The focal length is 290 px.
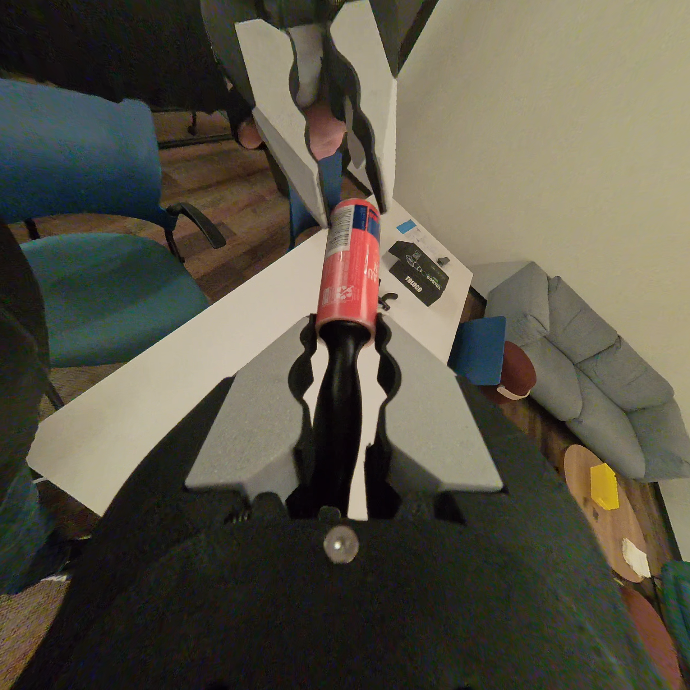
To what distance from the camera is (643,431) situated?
2.67 m

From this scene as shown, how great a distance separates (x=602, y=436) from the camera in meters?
2.42

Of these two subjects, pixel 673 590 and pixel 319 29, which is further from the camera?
pixel 673 590

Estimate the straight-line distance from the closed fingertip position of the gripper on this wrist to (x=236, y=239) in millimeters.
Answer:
2005

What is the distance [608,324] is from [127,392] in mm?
3659

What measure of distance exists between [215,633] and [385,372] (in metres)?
0.08

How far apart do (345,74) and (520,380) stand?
228.4 cm

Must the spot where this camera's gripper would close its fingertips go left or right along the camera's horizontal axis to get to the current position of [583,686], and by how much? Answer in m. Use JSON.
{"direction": "right", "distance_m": 0.030}

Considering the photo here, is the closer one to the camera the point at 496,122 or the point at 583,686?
the point at 583,686

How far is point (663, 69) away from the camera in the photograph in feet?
5.97

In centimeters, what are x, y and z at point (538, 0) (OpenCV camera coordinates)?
(125.4, -223.2, 187.5)

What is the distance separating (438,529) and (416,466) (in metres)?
0.02

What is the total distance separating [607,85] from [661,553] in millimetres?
3904

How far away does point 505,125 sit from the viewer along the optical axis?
2.29 meters

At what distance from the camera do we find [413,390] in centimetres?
8.8

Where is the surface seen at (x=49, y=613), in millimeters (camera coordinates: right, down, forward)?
(-860, 783, 842)

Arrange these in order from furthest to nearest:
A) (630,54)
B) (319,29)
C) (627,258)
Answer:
(627,258) → (630,54) → (319,29)

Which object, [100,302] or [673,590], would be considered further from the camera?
[673,590]

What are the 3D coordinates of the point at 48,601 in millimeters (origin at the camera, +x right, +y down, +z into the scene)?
(-872, 754, 852)

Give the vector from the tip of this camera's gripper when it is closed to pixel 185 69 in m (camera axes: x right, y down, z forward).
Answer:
(-0.142, -0.229, 0.105)

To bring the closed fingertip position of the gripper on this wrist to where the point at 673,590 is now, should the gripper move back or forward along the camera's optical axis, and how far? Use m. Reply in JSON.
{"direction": "forward", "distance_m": 1.692}

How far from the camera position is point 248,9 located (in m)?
0.14

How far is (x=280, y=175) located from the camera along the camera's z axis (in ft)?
6.74

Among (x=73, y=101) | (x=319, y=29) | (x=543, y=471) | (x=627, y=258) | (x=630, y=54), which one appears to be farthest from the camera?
(x=627, y=258)

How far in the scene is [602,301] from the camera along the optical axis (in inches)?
105.12

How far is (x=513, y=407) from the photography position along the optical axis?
101.51 inches

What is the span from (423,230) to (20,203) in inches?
64.63
